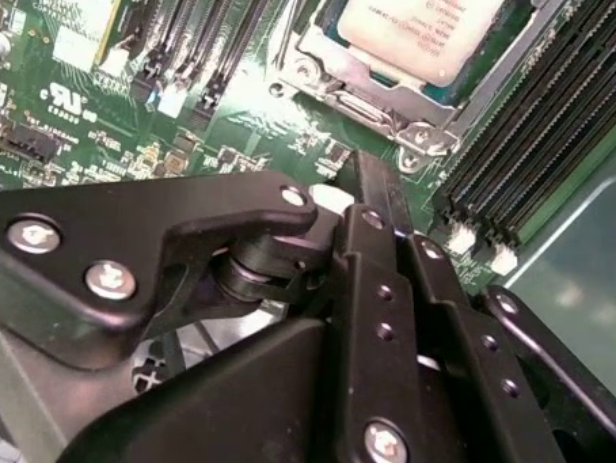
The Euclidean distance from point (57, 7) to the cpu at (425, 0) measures 12.0 centimetres.
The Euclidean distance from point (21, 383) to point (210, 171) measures 14.6 centimetres.
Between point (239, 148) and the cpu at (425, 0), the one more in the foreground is the cpu at (425, 0).
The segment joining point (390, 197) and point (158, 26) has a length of 9.6 centimetres.
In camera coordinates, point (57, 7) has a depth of 17.8 centimetres.
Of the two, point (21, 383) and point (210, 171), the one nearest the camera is point (21, 383).
